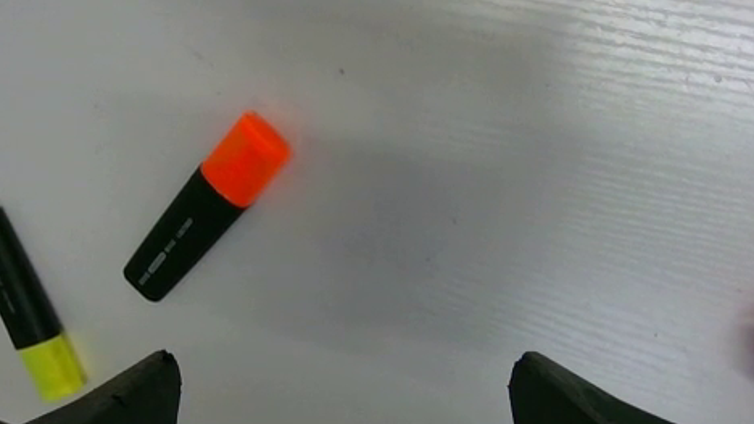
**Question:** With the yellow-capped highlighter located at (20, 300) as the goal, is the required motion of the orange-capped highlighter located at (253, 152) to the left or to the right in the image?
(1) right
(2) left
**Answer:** 2

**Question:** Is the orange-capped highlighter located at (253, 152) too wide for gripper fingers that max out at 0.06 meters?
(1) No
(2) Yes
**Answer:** 1

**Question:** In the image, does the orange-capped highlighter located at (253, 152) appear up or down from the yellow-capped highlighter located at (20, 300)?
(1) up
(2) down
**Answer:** 1

